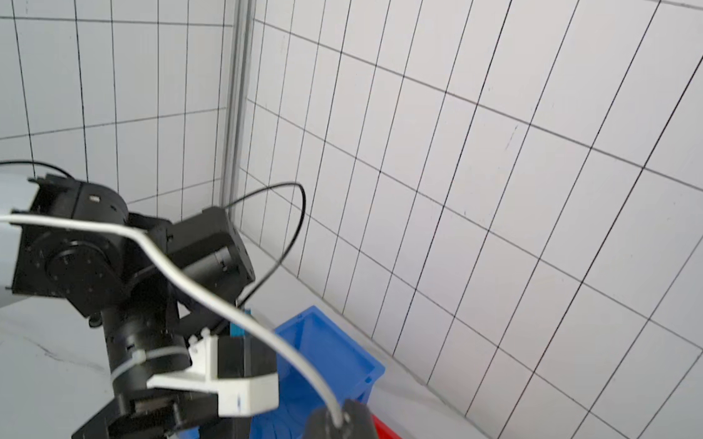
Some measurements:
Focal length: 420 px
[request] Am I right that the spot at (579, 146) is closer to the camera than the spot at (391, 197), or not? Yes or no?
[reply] yes
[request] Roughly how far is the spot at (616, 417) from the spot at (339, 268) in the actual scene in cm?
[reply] around 49.9 centimetres
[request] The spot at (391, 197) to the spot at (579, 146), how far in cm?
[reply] around 30.8 centimetres
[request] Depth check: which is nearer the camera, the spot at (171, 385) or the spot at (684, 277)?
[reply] the spot at (171, 385)
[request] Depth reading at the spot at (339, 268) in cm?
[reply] around 87.7 centimetres
